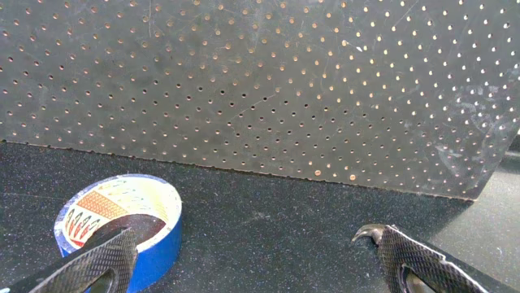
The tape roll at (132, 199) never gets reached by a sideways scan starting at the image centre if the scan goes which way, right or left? right
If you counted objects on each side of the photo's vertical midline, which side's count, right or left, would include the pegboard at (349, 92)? right
